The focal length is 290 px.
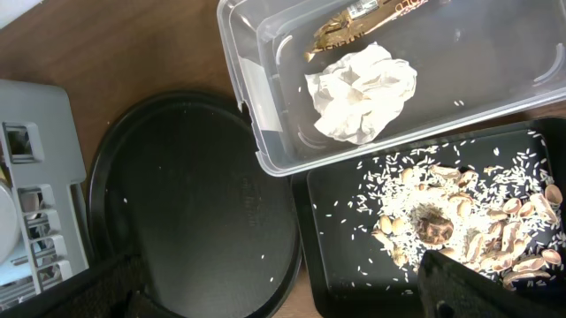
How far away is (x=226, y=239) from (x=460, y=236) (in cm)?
28.9

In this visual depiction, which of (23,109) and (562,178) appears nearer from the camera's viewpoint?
(562,178)

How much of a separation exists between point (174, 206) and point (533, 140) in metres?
0.450

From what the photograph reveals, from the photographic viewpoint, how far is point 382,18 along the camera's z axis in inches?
11.92

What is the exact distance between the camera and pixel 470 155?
0.306 m

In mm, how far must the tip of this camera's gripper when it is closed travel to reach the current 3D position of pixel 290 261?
299

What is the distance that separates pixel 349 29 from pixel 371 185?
17.9cm

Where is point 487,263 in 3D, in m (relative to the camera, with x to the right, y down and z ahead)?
(0.220, 0.112, 0.302)

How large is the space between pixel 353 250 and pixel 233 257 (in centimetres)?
16.6

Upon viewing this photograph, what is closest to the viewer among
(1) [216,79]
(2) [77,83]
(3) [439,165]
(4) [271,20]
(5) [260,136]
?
(5) [260,136]

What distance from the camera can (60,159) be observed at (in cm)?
45.7

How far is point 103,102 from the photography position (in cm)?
47.0

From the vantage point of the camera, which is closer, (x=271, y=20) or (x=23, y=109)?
(x=271, y=20)

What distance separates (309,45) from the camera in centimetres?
35.2

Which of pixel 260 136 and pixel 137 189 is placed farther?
pixel 137 189

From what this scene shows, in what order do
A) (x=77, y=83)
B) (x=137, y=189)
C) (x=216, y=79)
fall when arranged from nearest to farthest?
1. (x=216, y=79)
2. (x=137, y=189)
3. (x=77, y=83)

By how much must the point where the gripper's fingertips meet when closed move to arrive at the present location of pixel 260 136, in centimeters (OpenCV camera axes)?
(-1.9, -5.5, 17.8)

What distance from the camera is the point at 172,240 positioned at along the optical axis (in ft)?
1.432

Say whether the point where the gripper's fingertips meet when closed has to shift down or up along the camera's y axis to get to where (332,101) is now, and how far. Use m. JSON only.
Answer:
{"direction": "up", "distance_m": 0.096}

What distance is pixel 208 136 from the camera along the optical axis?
1.328 feet

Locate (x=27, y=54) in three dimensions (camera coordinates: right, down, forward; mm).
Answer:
(-465, -192, 523)

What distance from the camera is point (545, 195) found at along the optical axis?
0.939 ft

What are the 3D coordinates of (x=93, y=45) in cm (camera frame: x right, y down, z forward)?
(-31.1, -18.8, 47.3)

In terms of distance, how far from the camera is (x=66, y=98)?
49.0 centimetres

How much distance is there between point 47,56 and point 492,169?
0.700m

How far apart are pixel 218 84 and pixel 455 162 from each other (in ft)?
1.019

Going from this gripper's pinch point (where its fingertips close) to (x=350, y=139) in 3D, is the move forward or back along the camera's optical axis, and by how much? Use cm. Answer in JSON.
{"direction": "forward", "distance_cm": 22.1}
